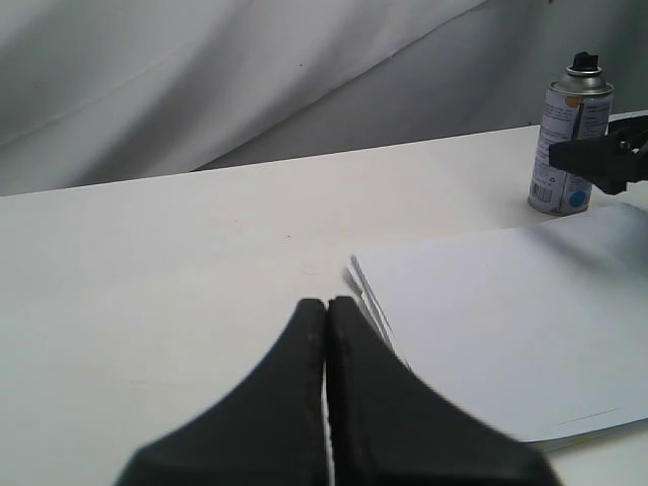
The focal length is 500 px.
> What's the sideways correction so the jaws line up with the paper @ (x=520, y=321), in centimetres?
right 15.3 centimetres
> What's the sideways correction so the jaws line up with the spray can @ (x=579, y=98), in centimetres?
right 23.9 centimetres
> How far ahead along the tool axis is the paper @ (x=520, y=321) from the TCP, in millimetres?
239 millimetres
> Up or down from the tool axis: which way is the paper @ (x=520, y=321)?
down
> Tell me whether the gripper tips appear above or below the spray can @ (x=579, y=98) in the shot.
below
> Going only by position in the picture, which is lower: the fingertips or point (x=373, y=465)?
point (x=373, y=465)
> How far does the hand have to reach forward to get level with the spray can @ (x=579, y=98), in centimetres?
38.1 centimetres
